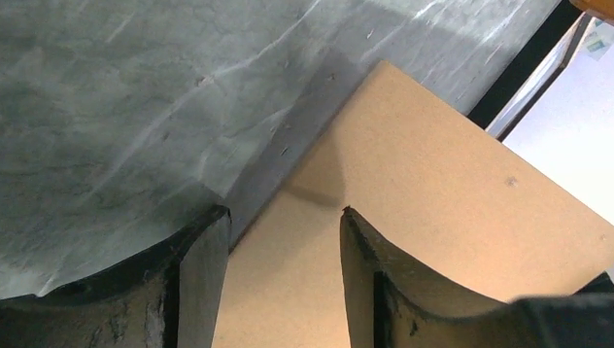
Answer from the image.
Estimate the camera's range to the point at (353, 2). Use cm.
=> 12.4 centimeters.
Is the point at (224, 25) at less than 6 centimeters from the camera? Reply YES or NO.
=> NO.
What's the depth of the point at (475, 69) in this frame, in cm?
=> 29.7 centimeters.
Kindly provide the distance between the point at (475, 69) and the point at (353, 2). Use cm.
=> 20.4 centimeters.
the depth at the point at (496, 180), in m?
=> 0.171 meters.
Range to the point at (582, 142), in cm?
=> 84.1 centimeters.
